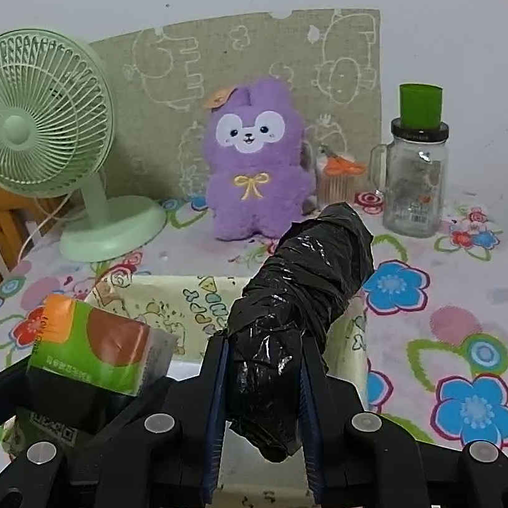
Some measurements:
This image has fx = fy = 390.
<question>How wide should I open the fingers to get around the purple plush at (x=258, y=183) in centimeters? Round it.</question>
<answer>The purple plush at (x=258, y=183) is approximately 12 cm in width.</answer>
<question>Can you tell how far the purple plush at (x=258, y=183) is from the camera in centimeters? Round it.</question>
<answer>In camera coordinates, the purple plush at (x=258, y=183) has a depth of 47 cm.</answer>
